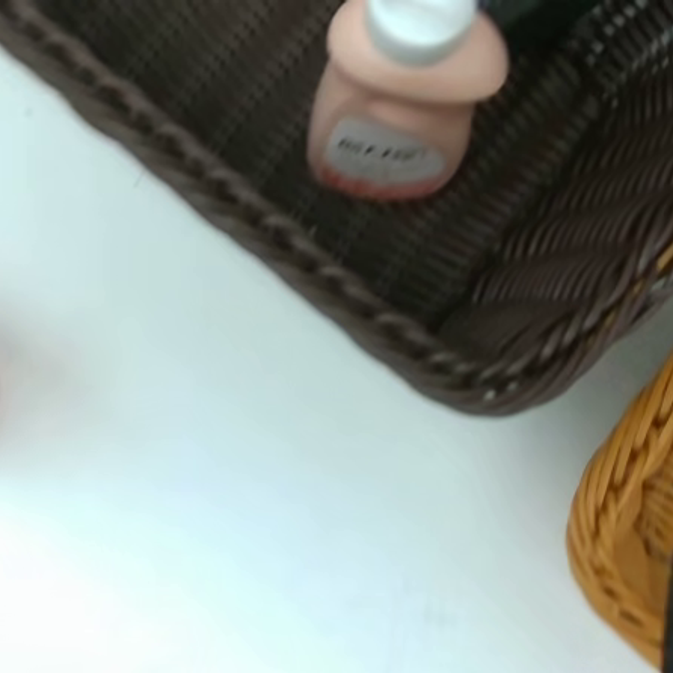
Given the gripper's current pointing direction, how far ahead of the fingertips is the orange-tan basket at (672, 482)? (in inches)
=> 7.8in.
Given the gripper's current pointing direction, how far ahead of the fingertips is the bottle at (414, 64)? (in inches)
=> 6.4in.
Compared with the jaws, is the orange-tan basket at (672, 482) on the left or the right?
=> For the orange-tan basket at (672, 482), it's right.
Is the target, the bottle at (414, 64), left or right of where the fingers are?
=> Pretty sure it's right.
